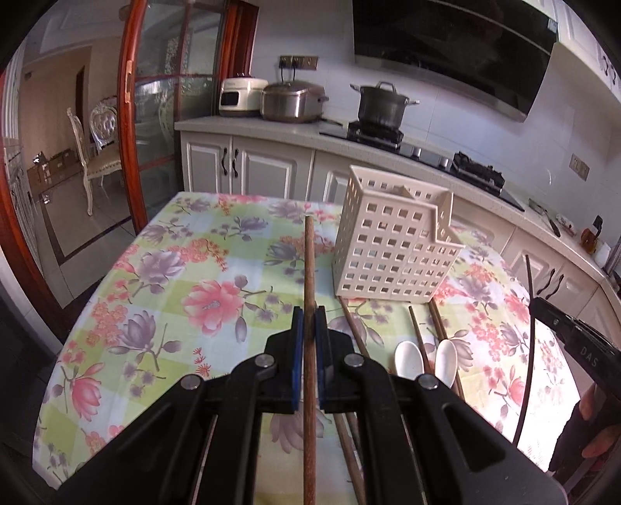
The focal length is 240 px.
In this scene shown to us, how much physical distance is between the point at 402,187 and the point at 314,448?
292 mm

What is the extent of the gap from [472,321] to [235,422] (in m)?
0.37

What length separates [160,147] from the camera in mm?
1091

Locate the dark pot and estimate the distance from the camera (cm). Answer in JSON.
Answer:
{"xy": [382, 105], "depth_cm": 76.5}

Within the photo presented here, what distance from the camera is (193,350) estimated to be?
21.5cm

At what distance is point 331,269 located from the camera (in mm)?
351

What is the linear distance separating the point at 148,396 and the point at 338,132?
988mm

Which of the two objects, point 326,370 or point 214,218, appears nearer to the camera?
point 326,370

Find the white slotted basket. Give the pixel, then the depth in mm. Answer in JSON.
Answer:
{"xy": [392, 248], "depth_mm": 252}

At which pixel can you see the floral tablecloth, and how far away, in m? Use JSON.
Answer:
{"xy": [163, 279], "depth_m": 0.282}

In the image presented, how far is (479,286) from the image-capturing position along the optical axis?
37.0cm

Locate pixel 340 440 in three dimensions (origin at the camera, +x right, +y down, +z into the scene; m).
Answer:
(0.027, 0.164, 0.164)

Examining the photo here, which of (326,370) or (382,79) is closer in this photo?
(326,370)

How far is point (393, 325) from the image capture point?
0.918 ft

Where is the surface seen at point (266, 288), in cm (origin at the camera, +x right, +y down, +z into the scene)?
(-5.6, 4.2, 30.2)

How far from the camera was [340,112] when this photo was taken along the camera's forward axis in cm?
116.3

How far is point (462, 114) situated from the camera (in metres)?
0.87

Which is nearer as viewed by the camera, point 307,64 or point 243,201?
point 243,201

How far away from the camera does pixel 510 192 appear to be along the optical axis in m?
0.77

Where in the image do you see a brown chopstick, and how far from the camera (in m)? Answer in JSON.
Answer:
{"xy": [309, 264], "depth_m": 0.152}

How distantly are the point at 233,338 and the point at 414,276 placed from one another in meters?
0.22
